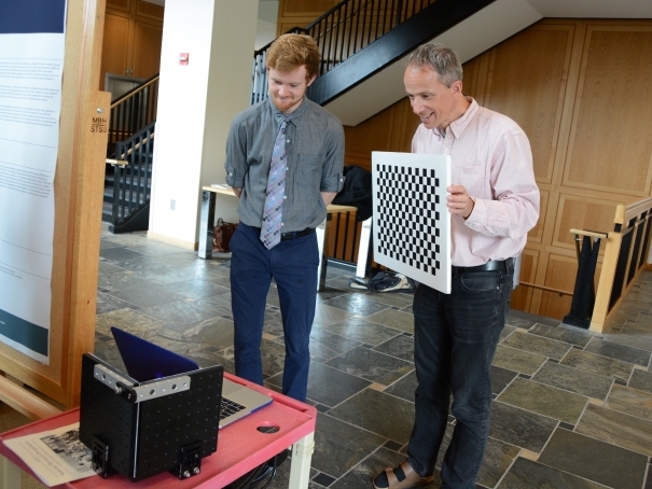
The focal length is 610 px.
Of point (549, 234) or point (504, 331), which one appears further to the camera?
point (549, 234)

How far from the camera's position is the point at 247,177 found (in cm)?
240

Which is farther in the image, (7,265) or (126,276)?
(126,276)

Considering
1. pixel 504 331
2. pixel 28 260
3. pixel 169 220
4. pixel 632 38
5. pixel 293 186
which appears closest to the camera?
pixel 28 260

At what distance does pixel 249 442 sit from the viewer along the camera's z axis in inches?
50.3

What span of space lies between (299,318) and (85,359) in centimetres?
132

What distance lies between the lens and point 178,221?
6428mm

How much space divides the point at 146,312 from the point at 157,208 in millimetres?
2656

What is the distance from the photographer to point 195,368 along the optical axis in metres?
1.13

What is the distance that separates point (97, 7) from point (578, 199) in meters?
7.90

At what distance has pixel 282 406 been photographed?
1.45m

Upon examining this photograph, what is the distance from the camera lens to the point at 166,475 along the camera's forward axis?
3.69ft

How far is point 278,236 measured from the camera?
7.46 feet

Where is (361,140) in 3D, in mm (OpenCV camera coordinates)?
(579, -1692, 9905)

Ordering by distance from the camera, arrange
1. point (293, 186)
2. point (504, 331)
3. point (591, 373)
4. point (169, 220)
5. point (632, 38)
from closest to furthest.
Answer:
point (293, 186), point (591, 373), point (504, 331), point (169, 220), point (632, 38)

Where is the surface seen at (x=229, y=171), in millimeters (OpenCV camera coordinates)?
(-390, -292, 2457)

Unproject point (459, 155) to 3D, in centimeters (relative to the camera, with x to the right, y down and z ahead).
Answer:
(40, -27, 183)

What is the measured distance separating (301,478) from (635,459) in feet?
6.50

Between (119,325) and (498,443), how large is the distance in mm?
2417

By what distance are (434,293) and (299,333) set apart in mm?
666

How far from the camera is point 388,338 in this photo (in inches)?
160

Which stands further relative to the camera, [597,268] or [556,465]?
[597,268]

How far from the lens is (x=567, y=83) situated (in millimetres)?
8206
